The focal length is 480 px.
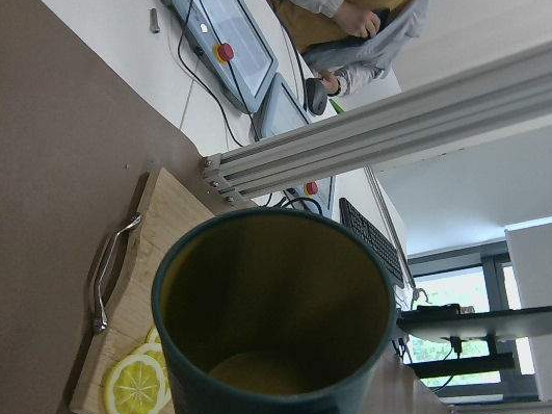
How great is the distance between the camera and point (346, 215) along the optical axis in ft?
4.155

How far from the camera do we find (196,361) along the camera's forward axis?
0.214 metres

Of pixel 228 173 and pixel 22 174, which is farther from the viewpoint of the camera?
pixel 228 173

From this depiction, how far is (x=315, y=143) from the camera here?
1.698ft

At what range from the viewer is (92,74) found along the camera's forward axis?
47.1cm

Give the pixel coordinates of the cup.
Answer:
(276, 321)

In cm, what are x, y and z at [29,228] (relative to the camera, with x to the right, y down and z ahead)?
(-18.7, 1.6, 37.5)

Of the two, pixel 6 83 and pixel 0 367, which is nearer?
pixel 0 367

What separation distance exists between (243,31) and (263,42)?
0.072m

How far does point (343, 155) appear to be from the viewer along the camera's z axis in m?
0.522

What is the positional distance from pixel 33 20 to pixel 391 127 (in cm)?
34.2

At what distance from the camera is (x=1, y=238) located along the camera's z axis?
0.354 metres

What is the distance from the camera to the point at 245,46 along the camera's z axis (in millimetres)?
944

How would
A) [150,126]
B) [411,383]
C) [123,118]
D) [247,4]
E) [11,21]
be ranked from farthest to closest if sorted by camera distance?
[411,383] → [247,4] → [150,126] → [123,118] → [11,21]

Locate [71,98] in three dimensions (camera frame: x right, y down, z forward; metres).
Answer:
(-0.183, -0.097, 0.442)

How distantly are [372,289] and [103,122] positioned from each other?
36.9 cm

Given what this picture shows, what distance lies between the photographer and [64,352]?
376mm

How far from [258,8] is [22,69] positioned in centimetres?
78.5
